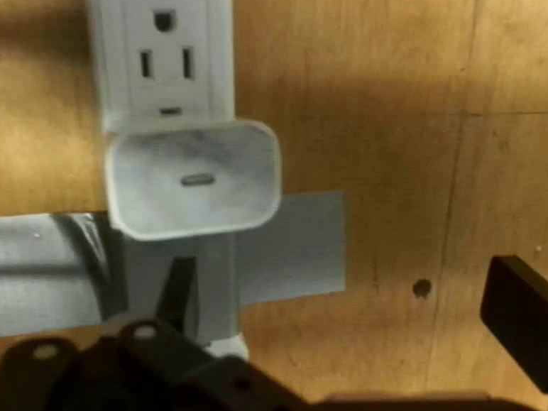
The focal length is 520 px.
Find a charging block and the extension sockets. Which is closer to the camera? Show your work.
Charging block: at (196, 198), depth: about 13.8 cm
Extension sockets: at (168, 88), depth: about 16.4 cm
Comparison: 13.8 < 16.4
Closer: charging block
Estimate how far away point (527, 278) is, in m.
0.140
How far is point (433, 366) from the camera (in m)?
0.264
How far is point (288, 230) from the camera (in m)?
0.220
